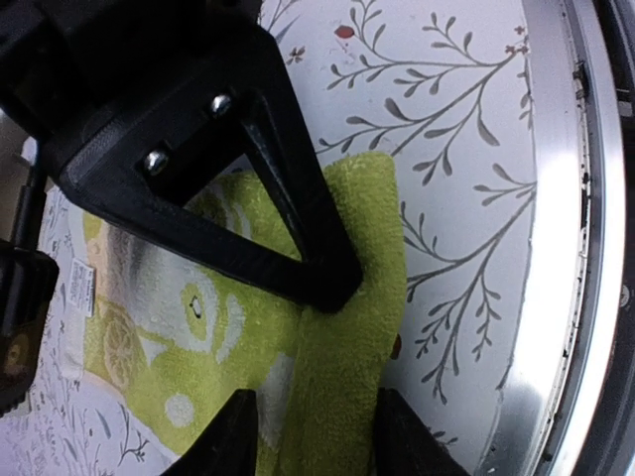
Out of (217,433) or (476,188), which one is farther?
(476,188)

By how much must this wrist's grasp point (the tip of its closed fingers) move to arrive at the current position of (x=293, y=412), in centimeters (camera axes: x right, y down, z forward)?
(-0.7, 0.5, 0.4)

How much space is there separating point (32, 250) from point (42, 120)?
43 mm

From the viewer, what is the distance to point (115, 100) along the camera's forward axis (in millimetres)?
63

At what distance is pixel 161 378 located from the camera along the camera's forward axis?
0.415 feet

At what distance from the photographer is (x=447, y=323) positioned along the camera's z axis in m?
0.093

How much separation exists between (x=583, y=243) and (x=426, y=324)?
56 mm

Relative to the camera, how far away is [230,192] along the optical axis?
4.87 inches

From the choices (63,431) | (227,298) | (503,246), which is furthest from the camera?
(63,431)

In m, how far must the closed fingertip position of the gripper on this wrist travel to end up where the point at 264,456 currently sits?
0.033

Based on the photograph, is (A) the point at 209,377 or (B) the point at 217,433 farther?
(A) the point at 209,377

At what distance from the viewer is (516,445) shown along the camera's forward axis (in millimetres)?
75

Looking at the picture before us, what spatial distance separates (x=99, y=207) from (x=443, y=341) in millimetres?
97

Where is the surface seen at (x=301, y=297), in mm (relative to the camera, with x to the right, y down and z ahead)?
(-4, 18, 91)

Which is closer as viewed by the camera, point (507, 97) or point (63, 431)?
point (507, 97)

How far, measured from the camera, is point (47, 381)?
249 mm

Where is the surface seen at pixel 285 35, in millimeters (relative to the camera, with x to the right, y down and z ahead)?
(-15, -100, 150)

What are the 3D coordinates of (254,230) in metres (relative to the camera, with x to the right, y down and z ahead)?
(-0.021, -0.001, 0.116)

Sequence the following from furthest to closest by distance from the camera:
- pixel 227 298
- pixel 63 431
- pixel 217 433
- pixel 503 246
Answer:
pixel 63 431, pixel 227 298, pixel 503 246, pixel 217 433

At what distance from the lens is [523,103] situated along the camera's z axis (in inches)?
3.56

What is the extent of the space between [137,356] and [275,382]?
0.079 metres

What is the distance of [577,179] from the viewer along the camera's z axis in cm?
8.2

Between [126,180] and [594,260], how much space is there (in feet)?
0.420

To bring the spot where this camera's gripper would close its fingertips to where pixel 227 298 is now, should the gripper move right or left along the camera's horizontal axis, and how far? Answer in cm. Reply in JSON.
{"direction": "left", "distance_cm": 3.1}

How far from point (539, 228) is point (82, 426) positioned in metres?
0.319

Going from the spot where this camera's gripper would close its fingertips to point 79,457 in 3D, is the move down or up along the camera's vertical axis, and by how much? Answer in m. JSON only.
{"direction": "down", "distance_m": 0.144}

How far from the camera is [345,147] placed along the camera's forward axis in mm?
121
